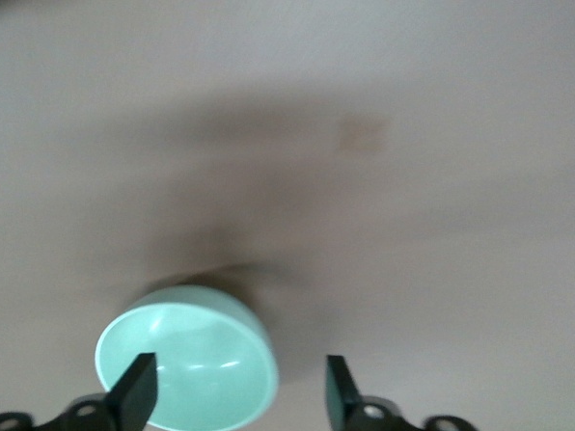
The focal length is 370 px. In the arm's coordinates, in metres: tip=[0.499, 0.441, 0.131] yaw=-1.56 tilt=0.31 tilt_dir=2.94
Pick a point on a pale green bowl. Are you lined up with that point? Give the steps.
Pale green bowl: pixel (218, 378)
Where the gripper would land: (263, 241)
Gap right in the picture ≈ -0.037 m
Gap up in the picture ≈ -0.110 m
Picture right, in the arm's axes = (cos(yaw), sin(yaw)) = (cos(-1.56), sin(-1.56)) = (0.011, -1.000)
Picture up, in the arm's axes = (-sin(yaw), cos(yaw)) = (1.000, 0.011)
Move = gap right * picture right + gap up * picture up = -0.037 * (0.011, -1.000) + (-0.110) * (1.000, 0.011) = (-0.110, 0.036) m
Goal = tip + move = (0.499, 0.441) + (-0.110, 0.036) = (0.389, 0.477) m
Length of the move = sqrt((-0.110)^2 + 0.036^2) = 0.116 m
Lined up (within 0.02 m)? 0.116 >= 0.02, so no
